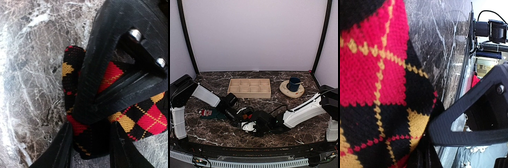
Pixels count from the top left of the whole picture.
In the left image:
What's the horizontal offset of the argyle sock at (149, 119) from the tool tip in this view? 0.061m right.
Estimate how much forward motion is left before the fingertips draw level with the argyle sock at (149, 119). Roughly 0.023m.
